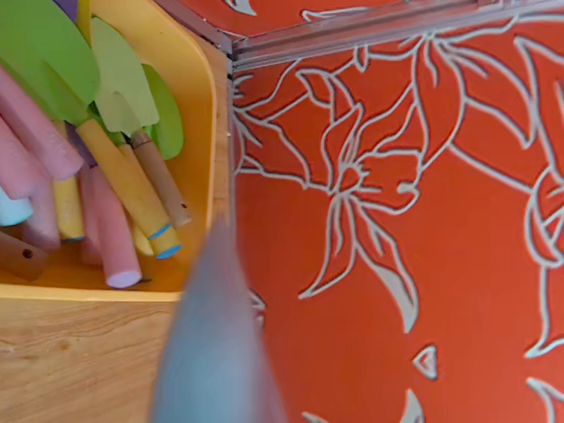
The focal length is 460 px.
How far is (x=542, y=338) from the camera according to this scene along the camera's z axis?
547 millimetres

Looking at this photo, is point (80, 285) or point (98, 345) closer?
point (80, 285)

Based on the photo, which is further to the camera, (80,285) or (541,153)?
(541,153)

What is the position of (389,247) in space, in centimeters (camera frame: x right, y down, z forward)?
(15.5, 4.8, 64.3)

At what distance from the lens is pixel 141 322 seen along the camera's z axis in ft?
1.636

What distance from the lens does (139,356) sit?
19.38 inches

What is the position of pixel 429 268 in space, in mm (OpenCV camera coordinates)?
(203, 74, 616)

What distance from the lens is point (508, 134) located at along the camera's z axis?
1.910 feet

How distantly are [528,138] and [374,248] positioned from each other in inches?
9.47

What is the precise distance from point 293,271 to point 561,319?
14.46 inches

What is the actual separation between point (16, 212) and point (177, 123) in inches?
7.83

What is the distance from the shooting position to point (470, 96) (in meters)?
0.607

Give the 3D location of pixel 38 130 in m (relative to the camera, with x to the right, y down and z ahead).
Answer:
(-0.171, -0.053, 0.351)

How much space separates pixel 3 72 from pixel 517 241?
555 mm

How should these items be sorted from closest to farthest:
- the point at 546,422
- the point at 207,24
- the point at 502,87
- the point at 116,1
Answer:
the point at 116,1 < the point at 546,422 < the point at 502,87 < the point at 207,24

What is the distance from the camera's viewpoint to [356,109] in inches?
26.75

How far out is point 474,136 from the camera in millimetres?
602

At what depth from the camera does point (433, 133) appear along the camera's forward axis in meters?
0.626

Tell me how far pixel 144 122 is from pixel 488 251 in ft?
1.431

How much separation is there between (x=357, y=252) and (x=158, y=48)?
0.361 meters

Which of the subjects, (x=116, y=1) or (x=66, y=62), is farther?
(x=116, y=1)

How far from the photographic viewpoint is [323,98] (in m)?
0.704

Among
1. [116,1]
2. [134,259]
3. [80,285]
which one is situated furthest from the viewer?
[116,1]
